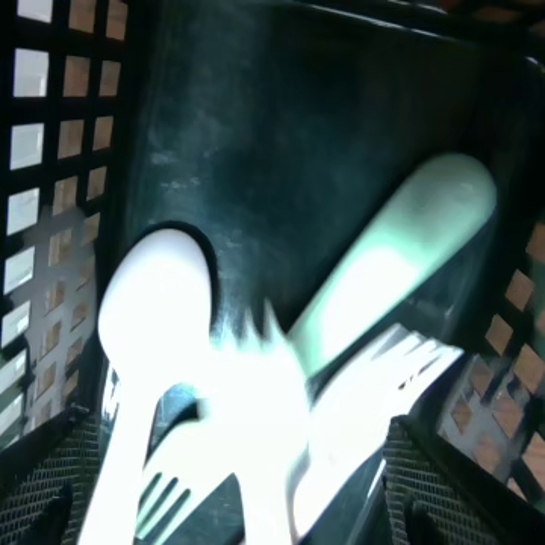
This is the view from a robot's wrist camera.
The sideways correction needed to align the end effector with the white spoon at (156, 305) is 24 millimetres to the left.
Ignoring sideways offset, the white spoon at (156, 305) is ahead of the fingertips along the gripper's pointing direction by 56 millimetres.
